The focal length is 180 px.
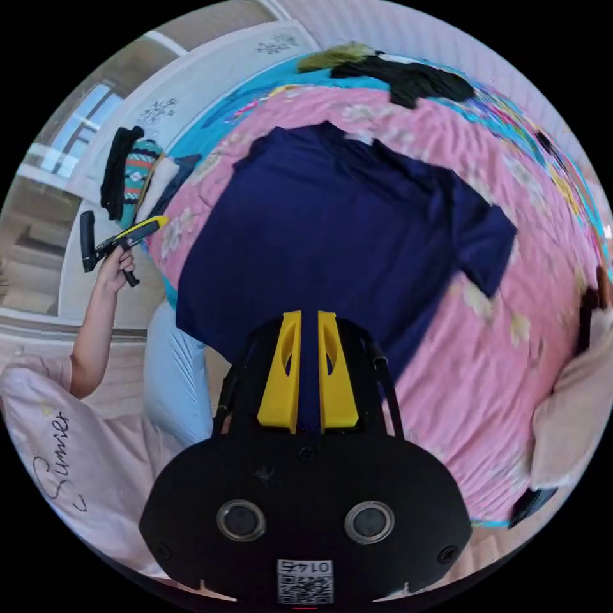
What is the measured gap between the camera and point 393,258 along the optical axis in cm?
25.7

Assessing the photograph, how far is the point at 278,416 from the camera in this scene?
0.060 m

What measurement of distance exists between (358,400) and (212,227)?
1.548 feet

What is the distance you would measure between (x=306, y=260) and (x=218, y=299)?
217 mm

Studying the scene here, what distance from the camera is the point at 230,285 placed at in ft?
1.161

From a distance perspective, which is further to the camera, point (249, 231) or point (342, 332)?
point (249, 231)

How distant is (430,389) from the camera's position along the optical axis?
22.4 cm

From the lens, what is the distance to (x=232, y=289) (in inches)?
13.84

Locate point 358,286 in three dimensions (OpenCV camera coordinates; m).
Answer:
(0.079, -0.043, 0.271)

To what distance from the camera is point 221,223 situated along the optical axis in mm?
366

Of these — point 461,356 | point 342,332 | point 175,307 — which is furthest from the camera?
point 175,307

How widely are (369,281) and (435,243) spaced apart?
13.5 centimetres

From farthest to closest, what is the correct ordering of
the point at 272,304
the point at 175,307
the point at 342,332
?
the point at 175,307
the point at 272,304
the point at 342,332

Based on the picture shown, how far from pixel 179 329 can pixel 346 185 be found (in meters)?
0.556

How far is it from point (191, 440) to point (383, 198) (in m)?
0.688

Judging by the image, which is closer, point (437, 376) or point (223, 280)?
point (437, 376)

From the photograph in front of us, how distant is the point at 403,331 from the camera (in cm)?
24.4

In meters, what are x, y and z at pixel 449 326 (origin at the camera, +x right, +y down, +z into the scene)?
(0.216, 0.019, 0.222)

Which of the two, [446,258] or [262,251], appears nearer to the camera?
[446,258]

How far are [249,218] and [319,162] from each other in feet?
0.647

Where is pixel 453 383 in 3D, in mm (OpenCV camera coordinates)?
(227, 108, 210)

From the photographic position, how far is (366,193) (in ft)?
0.914

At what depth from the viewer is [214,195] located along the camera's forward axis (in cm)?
39.0
